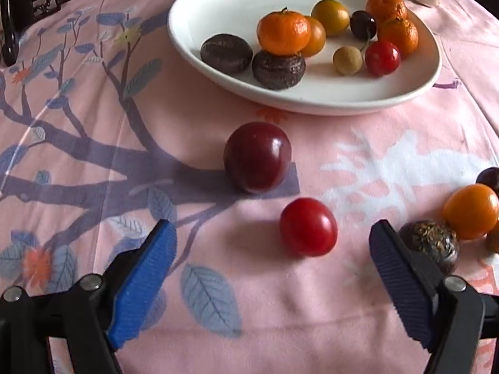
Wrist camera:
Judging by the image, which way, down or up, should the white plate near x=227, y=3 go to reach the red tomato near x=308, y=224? down
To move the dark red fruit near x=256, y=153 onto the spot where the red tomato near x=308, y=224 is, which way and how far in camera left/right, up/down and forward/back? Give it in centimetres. right 2.6, then down 3.4, then back 1.6
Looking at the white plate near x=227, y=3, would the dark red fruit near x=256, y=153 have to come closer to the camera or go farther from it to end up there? farther
